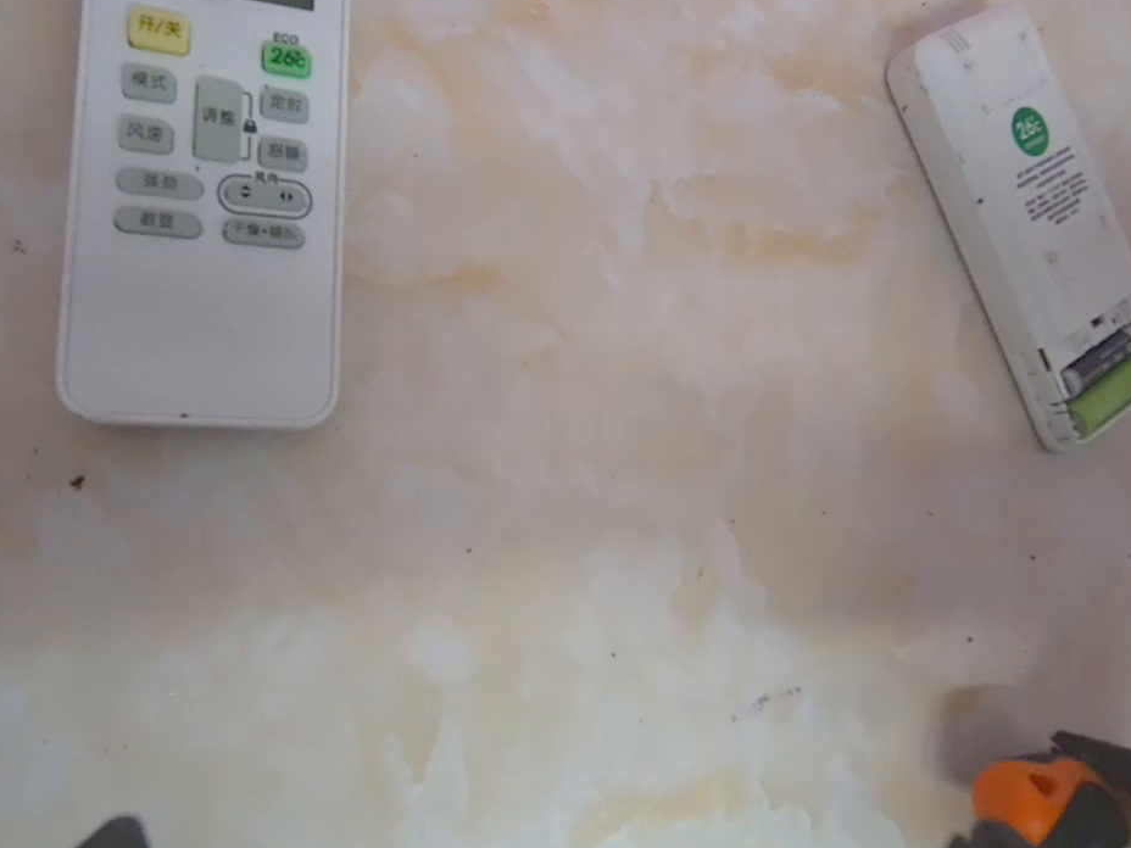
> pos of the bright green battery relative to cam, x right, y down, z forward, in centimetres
(18.2, -0.2, 25.9)
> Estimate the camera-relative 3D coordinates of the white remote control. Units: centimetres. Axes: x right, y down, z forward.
(14.4, -5.7, 24.9)
